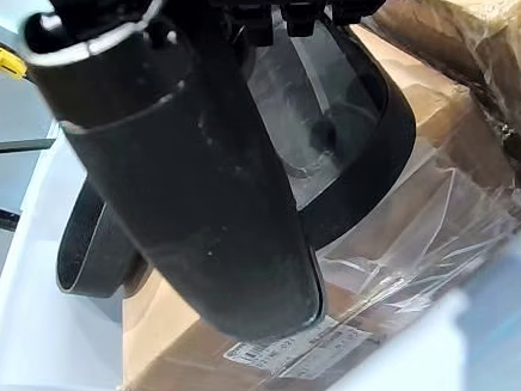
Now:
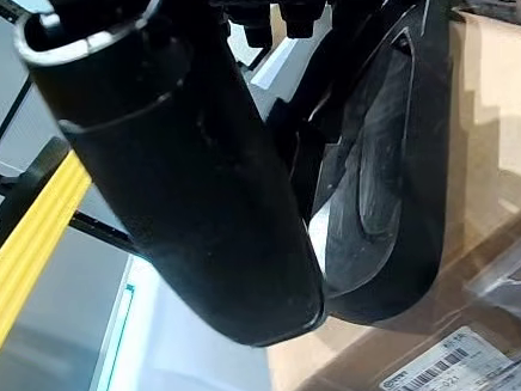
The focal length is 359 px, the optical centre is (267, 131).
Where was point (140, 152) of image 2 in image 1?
on the gripper
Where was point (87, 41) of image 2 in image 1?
on the gripper
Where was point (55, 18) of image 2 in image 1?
on the gripper
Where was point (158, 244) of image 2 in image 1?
on the gripper
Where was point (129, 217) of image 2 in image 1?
on the gripper
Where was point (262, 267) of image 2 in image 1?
on the gripper
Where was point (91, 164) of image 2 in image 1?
on the gripper
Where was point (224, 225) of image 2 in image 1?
on the gripper
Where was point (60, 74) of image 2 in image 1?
on the gripper
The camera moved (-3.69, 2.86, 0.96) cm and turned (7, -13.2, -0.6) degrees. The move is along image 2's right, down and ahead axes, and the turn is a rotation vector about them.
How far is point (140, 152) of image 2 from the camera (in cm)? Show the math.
Same point in image 1: it moves with the camera, so can't triangulate
Depth ~ 5.5 cm
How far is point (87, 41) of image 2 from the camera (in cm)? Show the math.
Same point in image 1: it moves with the camera, so can't triangulate
Depth ~ 4.9 cm
